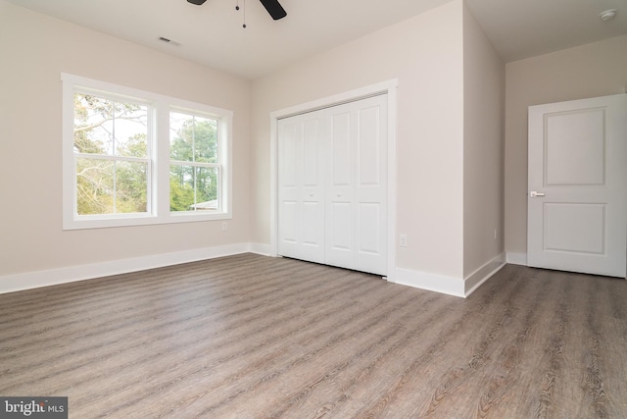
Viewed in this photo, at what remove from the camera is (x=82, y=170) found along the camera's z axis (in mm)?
3551

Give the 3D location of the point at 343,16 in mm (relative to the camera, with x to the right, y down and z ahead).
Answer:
(313, -2021, 3178)

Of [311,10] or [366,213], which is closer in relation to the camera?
[311,10]

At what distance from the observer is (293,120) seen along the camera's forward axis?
449 cm

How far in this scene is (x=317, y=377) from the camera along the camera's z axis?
157cm

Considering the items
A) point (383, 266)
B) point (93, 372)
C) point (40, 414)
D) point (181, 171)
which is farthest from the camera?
point (181, 171)

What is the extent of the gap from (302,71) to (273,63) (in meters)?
0.45

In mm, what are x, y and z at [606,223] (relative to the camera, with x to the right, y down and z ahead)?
(3434, 161, 3551)

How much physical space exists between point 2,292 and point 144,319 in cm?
184

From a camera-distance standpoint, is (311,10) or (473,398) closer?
(473,398)

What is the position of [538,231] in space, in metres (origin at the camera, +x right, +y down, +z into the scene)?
(2.95, 0.28, 3.98)

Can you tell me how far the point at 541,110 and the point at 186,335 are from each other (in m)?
4.73

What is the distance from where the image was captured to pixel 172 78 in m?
4.17

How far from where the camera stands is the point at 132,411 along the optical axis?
4.27ft

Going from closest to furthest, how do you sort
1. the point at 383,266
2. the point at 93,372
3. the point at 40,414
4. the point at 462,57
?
the point at 40,414 → the point at 93,372 → the point at 462,57 → the point at 383,266

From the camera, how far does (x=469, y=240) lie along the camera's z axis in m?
3.07

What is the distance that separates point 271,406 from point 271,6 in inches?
119

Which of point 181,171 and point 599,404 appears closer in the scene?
point 599,404

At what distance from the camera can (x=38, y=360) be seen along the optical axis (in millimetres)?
1720

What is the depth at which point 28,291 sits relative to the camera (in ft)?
9.81

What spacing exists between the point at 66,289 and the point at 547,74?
245 inches

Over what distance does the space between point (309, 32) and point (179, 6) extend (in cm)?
137

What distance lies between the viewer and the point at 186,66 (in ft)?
14.1
